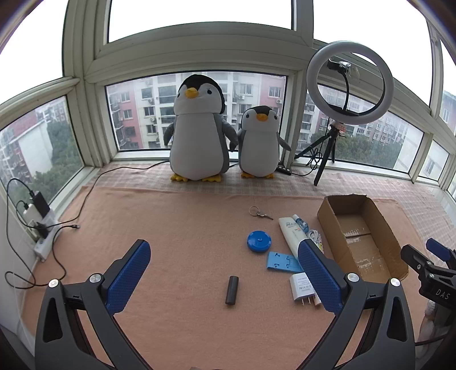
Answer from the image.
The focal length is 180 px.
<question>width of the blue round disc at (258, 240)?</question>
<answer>5.0cm</answer>
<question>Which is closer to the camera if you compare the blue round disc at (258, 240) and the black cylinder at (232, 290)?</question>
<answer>the black cylinder</answer>
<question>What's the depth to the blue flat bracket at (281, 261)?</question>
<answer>30.1cm</answer>
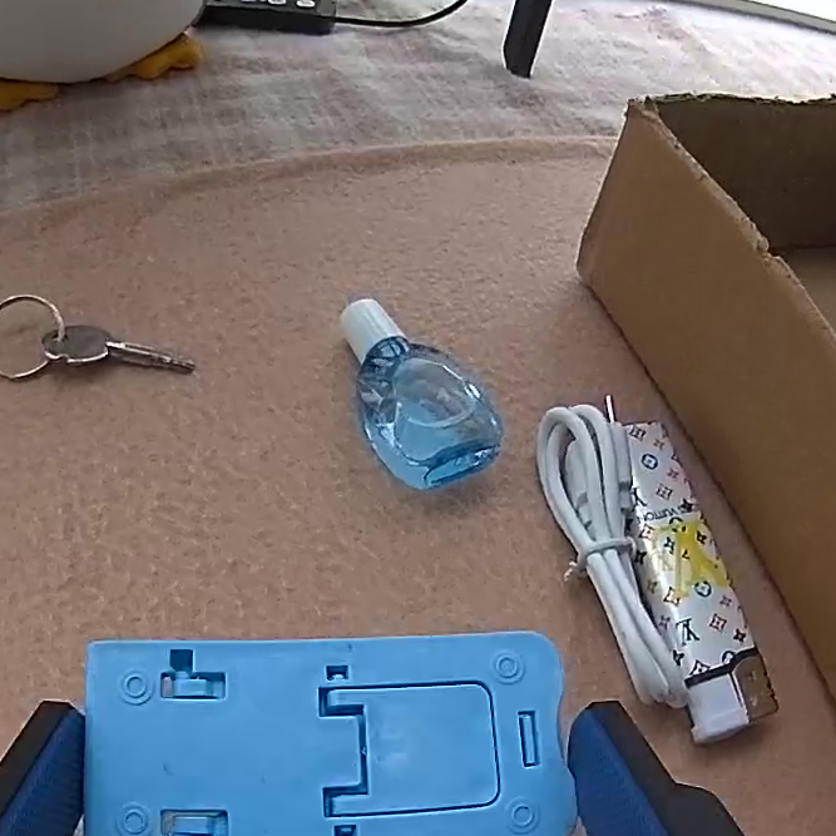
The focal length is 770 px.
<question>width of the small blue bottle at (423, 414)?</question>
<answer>2.7cm</answer>
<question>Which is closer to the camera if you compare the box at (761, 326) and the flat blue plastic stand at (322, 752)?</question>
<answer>the flat blue plastic stand</answer>
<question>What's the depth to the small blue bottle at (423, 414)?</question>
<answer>17.3cm</answer>
